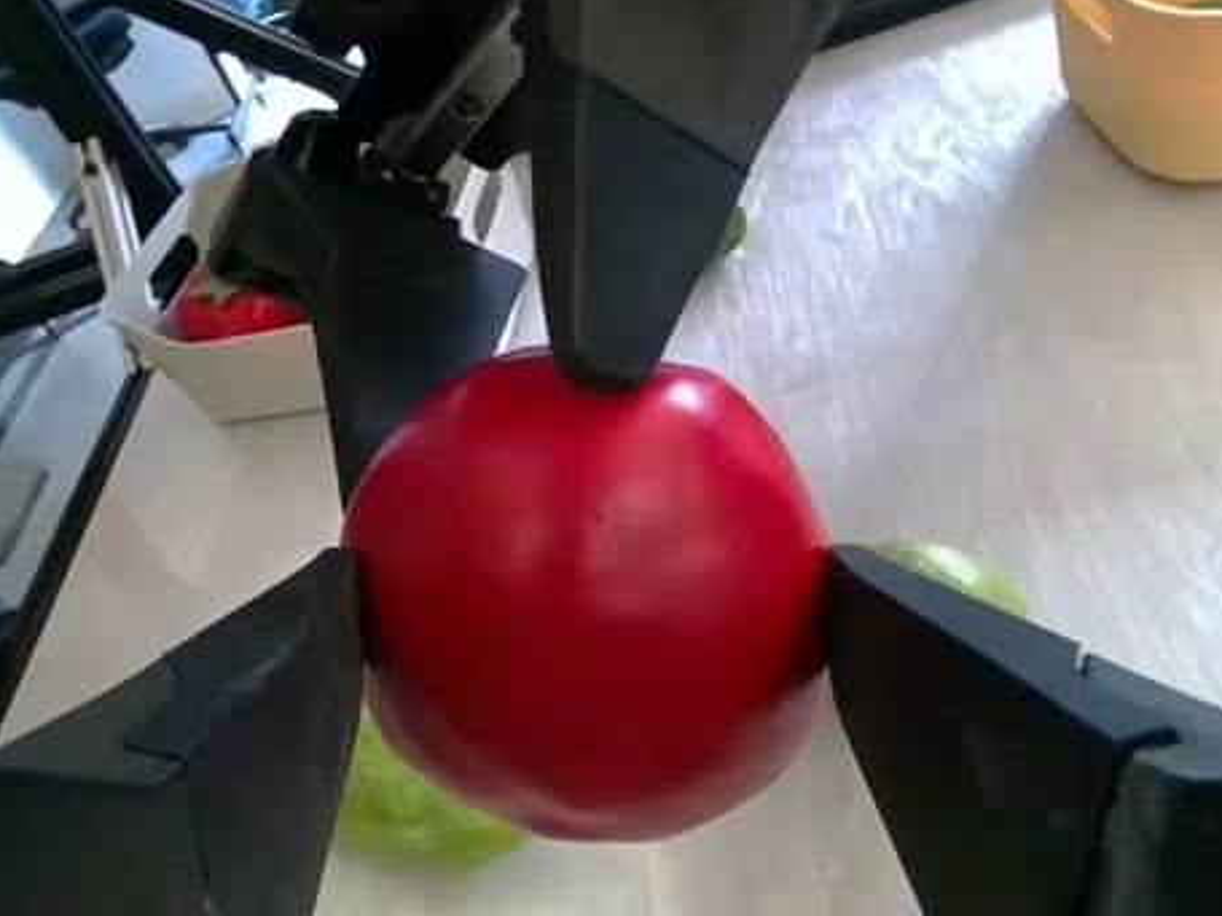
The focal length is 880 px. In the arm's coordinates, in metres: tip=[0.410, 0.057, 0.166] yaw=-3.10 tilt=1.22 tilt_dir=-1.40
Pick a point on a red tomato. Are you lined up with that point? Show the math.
Red tomato: at (584, 535)
Spot straight below the gripper: (607, 583)
Error right in the picture: about 0.001 m
Error up in the picture: about -0.005 m, after correcting for the viewing angle (in raw pixels, the point is above the landing spot)
Picture right, in the arm's axes = (cos(yaw), sin(yaw)) = (cos(-3.10), sin(-3.10)) = (-0.999, -0.042)
Picture up, in the arm's axes = (-sin(yaw), cos(yaw)) = (0.042, -0.999)
Move = error right * picture right + error up * picture up = 0.001 * (-0.999, -0.042) + (-0.005) * (0.042, -0.999) = (-0.001, 0.005) m
Target = tip + move = (0.410, 0.057) + (-0.001, 0.005) = (0.409, 0.062) m
Distance to move = sqrt((-0.001)^2 + 0.005^2) = 0.005 m
Lined up (within 0.02 m)? 0.005 < 0.02, so yes
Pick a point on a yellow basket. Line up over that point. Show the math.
Yellow basket: at (1217, 114)
Spot straight below the gripper: (607, 583)
Error right in the picture: about 0.220 m
Error up in the picture: about 0.252 m
Picture right, in the arm's axes = (cos(yaw), sin(yaw)) = (cos(-3.10), sin(-3.10)) = (-0.999, -0.042)
Picture up, in the arm's axes = (-sin(yaw), cos(yaw)) = (0.042, -0.999)
Move = error right * picture right + error up * picture up = 0.220 * (-0.999, -0.042) + 0.252 * (0.042, -0.999) = (-0.209, -0.261) m
Target = tip + move = (0.410, 0.057) + (-0.209, -0.261) = (0.201, -0.204) m
Distance to move = sqrt((-0.209)^2 + (-0.261)^2) = 0.334 m
Lined up before the move (within 0.02 m)? 0.334 >= 0.02, so no
